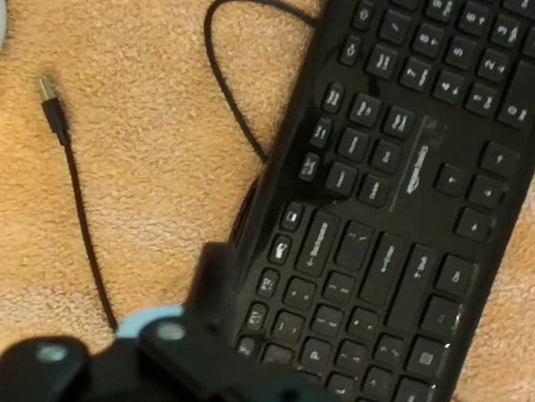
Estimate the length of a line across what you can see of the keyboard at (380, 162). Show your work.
Physical size ≈ 13.7 cm
Edge pixels: (282, 125), (518, 215)
Apparent size = √((518 - 282)² + (215 - 125)²) = 253 px
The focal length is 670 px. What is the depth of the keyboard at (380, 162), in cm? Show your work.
Distance = focal length · physical size / apparent size = 670 · 13.7 / 253 = 36.3 cm
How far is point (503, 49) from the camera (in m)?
0.354
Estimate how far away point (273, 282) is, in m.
0.352
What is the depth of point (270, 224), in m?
0.352
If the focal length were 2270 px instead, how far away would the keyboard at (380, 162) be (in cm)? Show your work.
Distance = focal length · physical size / apparent size = 2270 · 13.7 / 253 = 122.9 cm
